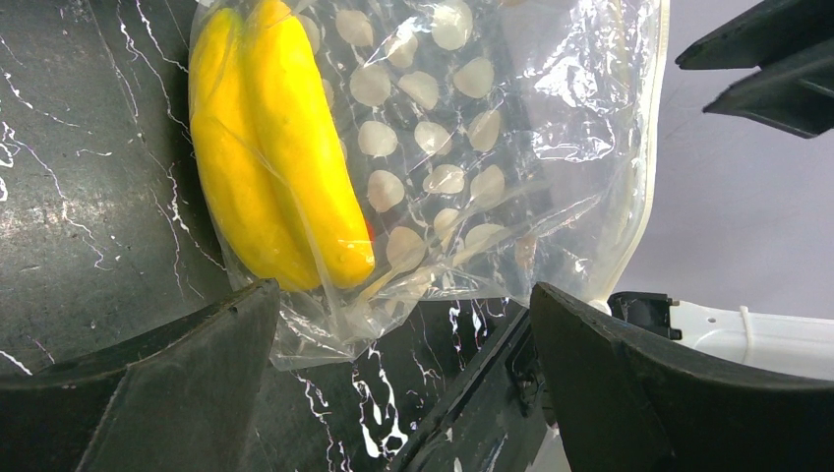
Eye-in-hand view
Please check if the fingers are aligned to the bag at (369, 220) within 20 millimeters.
No.
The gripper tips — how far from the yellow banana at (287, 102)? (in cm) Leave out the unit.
10.2
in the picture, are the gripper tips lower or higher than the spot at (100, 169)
Lower.
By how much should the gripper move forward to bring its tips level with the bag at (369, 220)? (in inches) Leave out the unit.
2.4
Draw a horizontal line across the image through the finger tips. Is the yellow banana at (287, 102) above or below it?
Above.
